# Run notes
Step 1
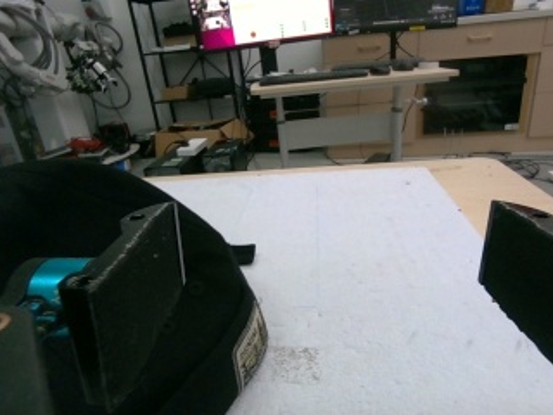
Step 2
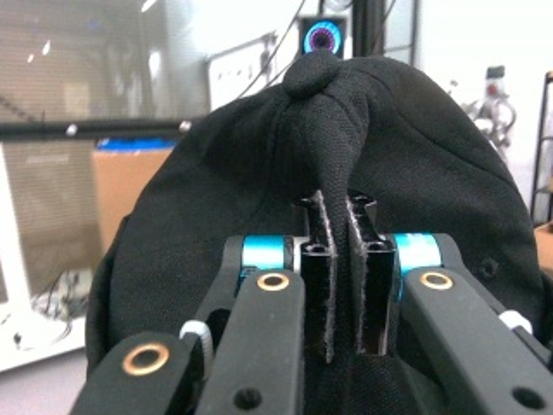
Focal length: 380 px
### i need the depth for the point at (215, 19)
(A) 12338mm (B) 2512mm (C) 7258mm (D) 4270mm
(B) 2512mm

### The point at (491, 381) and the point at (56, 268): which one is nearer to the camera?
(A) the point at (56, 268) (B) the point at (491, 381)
(B) the point at (491, 381)

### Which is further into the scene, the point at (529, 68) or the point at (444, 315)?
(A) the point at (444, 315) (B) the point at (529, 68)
(B) the point at (529, 68)

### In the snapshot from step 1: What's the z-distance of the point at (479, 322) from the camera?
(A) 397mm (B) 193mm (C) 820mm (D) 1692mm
(B) 193mm

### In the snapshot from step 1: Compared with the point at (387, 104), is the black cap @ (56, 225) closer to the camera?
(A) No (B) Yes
(B) Yes

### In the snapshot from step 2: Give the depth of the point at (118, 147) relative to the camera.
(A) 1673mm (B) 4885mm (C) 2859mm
(A) 1673mm

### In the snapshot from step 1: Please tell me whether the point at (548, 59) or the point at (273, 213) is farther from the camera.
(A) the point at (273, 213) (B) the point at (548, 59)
(B) the point at (548, 59)

